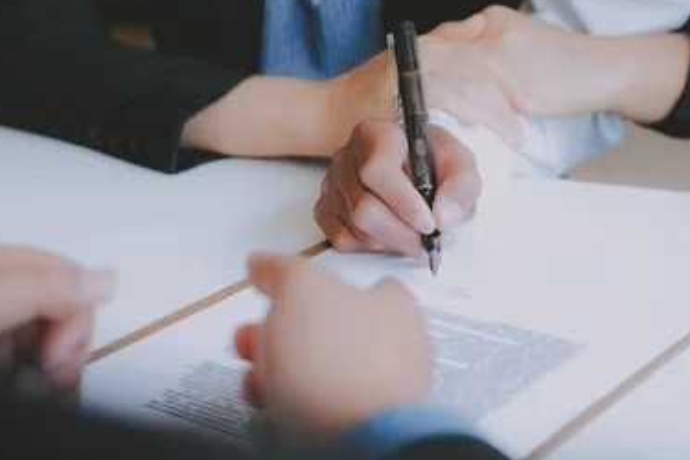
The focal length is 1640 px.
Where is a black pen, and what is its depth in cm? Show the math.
Position in the image: (416, 126)
Edge pixels: (402, 23), (437, 275)
Apparent span = sqrt((437 - 402)^2 + (275 - 23)^2) = 254 px
Physical span: about 13.5 cm
Distance = focal length * physical span / apparent span = 1640 * 13.5 / 254 = 87.2 cm
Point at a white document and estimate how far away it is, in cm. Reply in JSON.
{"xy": [470, 337], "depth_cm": 77.5}
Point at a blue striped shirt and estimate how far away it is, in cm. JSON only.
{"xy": [319, 2], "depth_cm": 123.1}
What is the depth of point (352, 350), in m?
0.624
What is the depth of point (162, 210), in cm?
93.8
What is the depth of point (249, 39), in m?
1.241
